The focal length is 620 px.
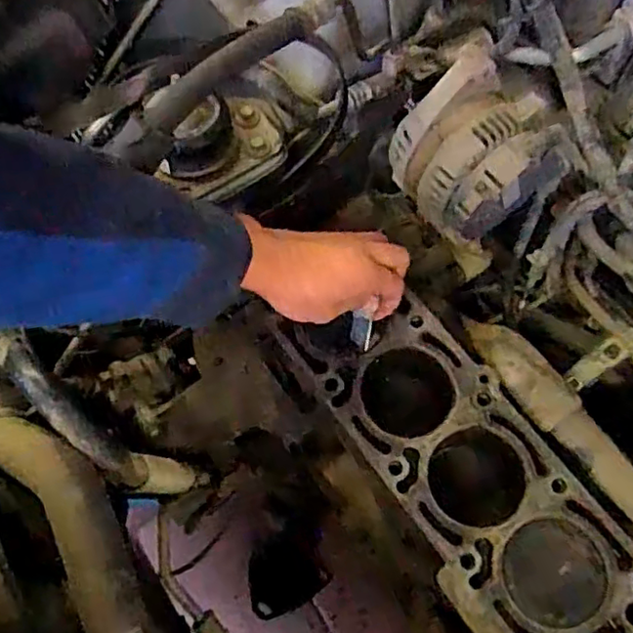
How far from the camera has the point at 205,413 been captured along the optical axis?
2.016 feet

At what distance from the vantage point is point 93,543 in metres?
0.406

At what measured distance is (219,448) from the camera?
2.229 feet

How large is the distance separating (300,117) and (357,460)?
0.380 meters

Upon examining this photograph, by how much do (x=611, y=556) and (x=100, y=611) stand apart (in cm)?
39.2

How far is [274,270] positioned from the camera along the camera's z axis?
47.7 centimetres

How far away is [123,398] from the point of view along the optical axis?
60.2cm

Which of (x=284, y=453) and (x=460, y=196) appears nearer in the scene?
(x=460, y=196)

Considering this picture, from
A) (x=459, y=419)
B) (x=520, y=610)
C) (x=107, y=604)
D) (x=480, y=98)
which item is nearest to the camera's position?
(x=107, y=604)

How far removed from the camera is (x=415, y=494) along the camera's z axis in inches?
20.72

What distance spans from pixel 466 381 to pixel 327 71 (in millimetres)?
361

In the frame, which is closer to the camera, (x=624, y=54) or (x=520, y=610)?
(x=520, y=610)

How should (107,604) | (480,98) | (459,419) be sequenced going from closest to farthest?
(107,604) → (459,419) → (480,98)

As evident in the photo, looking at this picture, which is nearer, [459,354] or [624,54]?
[459,354]

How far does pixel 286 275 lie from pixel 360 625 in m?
0.774

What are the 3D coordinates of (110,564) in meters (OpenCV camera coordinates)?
(-0.133, 0.160, 0.401)

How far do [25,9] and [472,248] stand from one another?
51.1 centimetres

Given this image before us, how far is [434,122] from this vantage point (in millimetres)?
607

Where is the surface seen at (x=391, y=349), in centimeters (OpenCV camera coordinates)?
(7.0, 3.1, 58.2)

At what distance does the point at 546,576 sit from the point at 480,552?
5.3cm

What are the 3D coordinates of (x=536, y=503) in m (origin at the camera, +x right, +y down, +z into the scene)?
(0.183, 0.155, 0.517)

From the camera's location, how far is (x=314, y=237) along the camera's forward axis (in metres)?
0.518

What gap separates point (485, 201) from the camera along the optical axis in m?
0.603
